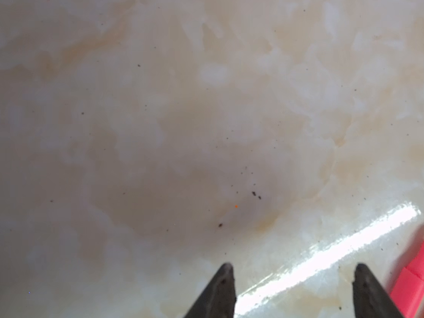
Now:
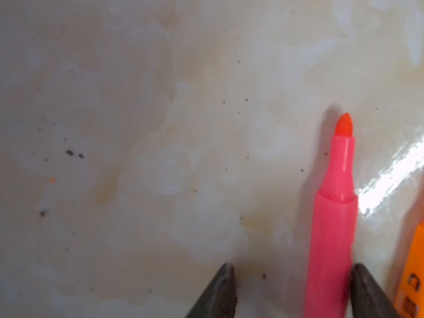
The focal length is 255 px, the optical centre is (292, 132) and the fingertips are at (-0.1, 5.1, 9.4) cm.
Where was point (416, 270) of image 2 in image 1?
out of view
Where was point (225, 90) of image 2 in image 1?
[356, 189]
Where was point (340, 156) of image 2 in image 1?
out of view
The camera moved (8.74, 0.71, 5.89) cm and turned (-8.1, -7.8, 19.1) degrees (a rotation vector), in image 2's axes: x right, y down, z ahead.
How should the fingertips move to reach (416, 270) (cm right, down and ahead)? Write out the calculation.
In image 1: out of view, so can't triangulate
Estimated depth ≈ 8.8 cm
Right of the camera ≈ 4.3 cm
Down from the camera ≈ 4.5 cm
Offset = (right, down, depth) - fingertips = (4.3, 4.5, 8.8) - (-0.1, 5.1, 9.4) = (4.4, -0.6, -0.6) cm
If I closed now, would that point be between the fingertips? maybe
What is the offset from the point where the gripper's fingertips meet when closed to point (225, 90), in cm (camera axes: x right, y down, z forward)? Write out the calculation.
In image 1: (356, 189)
Lens distortion: small
With the camera's turn undone = (356, 189) rotated by (8.1, 7.8, -19.1) degrees = (402, 124)
Parallax in x = 402 - 225 = 177 px
Pixels from centre = 402 - 292 = 110 px
Depth = (focal length · move right - pixels from centre · move ahead) / parallax = (255 · 8.74 - 110 · 5.89) / 177 = (2228.7 - 647.9) / 177 = 1580.8 / 177 = 8.9 cm
Right of the camera = (x - centre x) · depth / focal length = (225 - 292) · 8.9 / 255 = -2.3 cm
Down from the camera = (y - centre y) · depth / focal length = (90 - 132) · 8.9 / 255 = -1.5 cm
Offset = (right, down, depth) - fingertips = (-2.3, -1.5, 8.9) - (-0.1, 5.1, 9.4) = (-2.2, -6.6, -0.5) cm
If I closed now, would that point be between the fingertips? no
